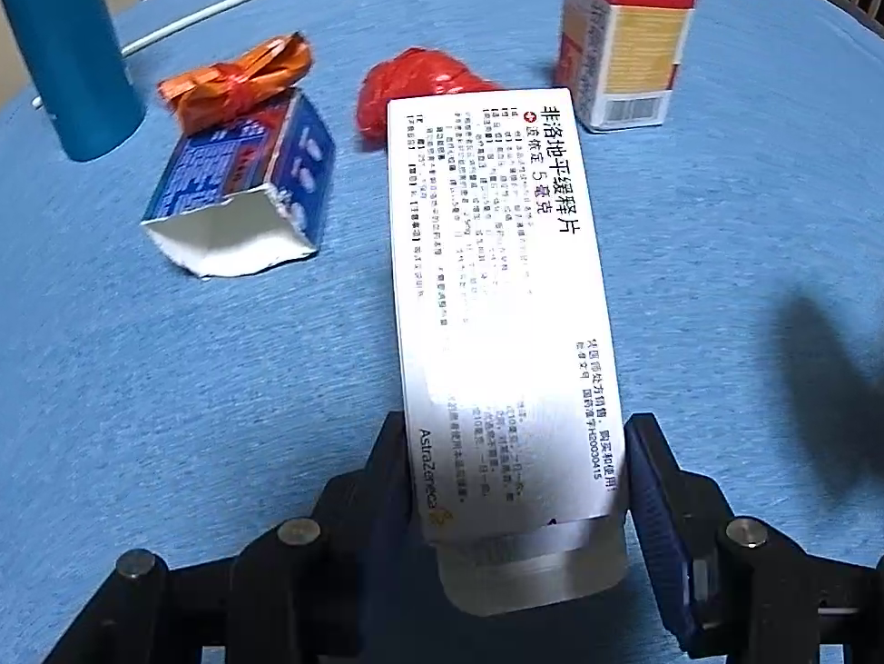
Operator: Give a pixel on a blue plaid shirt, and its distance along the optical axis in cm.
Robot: Not visible.
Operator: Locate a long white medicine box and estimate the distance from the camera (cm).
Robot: (495,289), 11.5 cm
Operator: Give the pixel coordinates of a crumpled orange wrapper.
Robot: (236,84)
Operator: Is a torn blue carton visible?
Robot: Yes.
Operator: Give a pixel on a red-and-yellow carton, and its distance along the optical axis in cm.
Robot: (622,48), 24.2 cm
